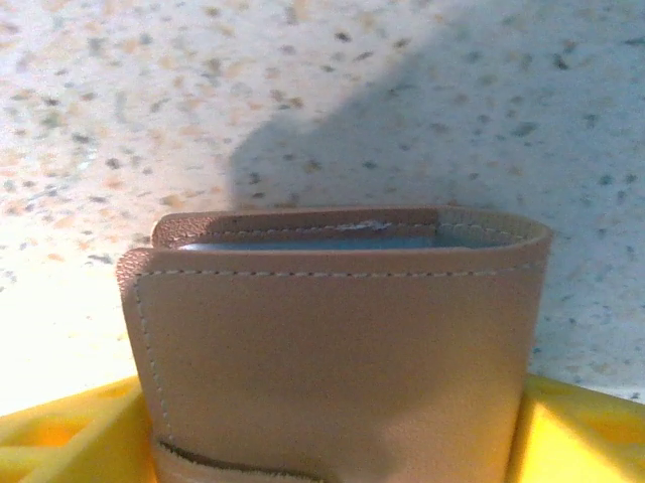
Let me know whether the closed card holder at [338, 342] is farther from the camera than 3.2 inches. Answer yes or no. No.
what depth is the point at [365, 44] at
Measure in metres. The point at [365, 44] sits about 0.072 metres away.
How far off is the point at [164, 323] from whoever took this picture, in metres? That's 0.065 metres.
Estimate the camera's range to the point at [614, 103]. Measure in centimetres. 7.4 centimetres.
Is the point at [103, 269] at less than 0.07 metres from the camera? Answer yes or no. No.
